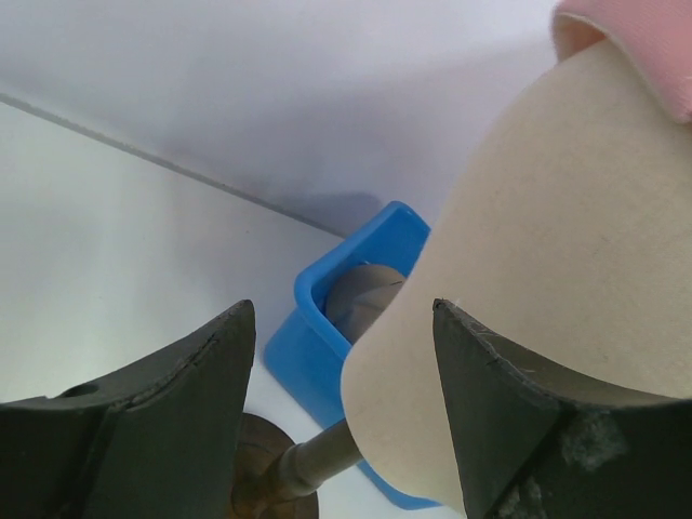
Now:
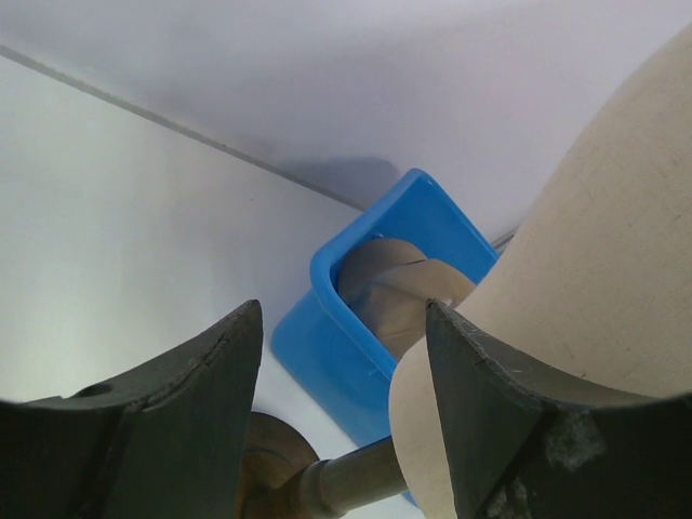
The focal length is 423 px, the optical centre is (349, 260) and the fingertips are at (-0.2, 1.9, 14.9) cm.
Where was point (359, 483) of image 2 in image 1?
[327, 456]
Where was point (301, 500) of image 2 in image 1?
[281, 477]
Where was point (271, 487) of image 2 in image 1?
[256, 474]
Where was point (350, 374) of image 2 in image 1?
[332, 380]
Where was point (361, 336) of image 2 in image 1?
[341, 347]
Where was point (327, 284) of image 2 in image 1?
[309, 301]
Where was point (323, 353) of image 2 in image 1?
[307, 361]
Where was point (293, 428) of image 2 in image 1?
[277, 427]
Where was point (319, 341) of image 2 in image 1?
[303, 351]
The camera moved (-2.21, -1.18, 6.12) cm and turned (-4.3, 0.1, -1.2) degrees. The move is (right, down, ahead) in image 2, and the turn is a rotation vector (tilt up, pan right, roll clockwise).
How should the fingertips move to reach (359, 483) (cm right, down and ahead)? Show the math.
Same point in image 1: (327, 456)
Lens distortion: small
Without the rotation = (327, 456) rotated by (4.3, -0.1, 1.2) degrees = (323, 418)
Parallax in y = 418 - 483 = -65 px
Pixels from centre = 418 - 260 = 158 px
Depth = (focal length × move down - pixels from centre × move ahead) / parallax = (423 × (-1.18) - 158 × 6.12) / (-65) = (-499.14 - 966.96) / (-65) = -1466.1 / (-65) = 22.6 cm
Right of the camera ≈ 0.6 cm
Down from the camera ≈ 12.1 cm
Offset = (right, down, depth) - fingertips = (0.6, 12.1, 22.6) - (-0.2, 1.9, 14.9) = (0.8, 10.2, 7.7) cm
Is that point where the fingertips would close? no
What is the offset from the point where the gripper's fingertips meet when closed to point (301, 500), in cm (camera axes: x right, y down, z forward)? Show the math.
Same point in image 1: (281, 477)
Lens distortion: small
Without the rotation = (281, 477) rotated by (4.3, -0.1, 1.2) degrees = (279, 437)
Parallax in y = 437 - 500 = -63 px
Pixels from centre = 437 - 260 = 177 px
Depth = (focal length × move down - pixels from centre × move ahead) / parallax = (423 × (-1.18) - 177 × 6.12) / (-63) = (-499.14 - 1083.24) / (-63) = -1582.38 / (-63) = 25.1 cm
Right of the camera ≈ -2.9 cm
Down from the camera ≈ 14.4 cm
Offset = (right, down, depth) - fingertips = (-2.9, 14.4, 25.1) - (-0.2, 1.9, 14.9) = (-2.7, 12.5, 10.2) cm
Is that point where the fingertips would close? no
